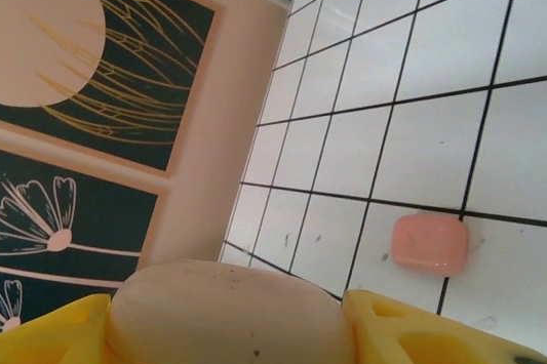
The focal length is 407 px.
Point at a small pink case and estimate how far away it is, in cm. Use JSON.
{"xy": [428, 243], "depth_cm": 29.7}
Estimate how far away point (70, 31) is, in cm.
65.4
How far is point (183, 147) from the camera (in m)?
0.72
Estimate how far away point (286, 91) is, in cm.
62.3
